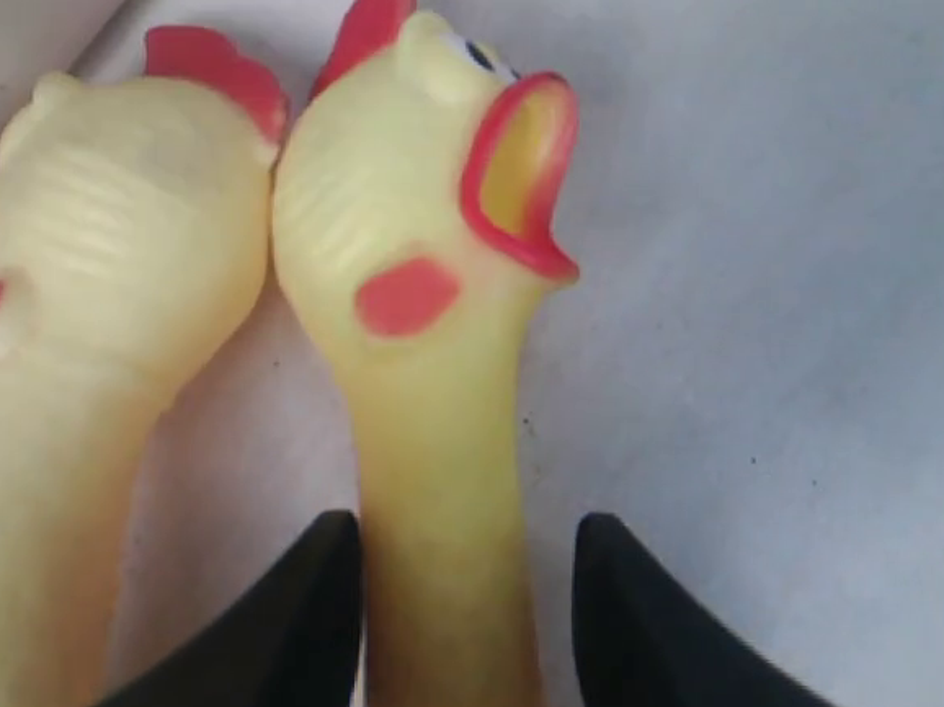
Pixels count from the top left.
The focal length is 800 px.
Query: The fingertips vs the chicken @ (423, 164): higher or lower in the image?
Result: Lower.
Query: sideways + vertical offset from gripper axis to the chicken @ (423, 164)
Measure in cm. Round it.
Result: left by 1 and up by 6
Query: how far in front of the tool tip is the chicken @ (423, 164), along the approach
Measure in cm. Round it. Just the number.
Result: 2
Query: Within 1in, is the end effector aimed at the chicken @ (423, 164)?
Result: No.
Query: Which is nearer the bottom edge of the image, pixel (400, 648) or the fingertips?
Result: Pixel (400, 648).
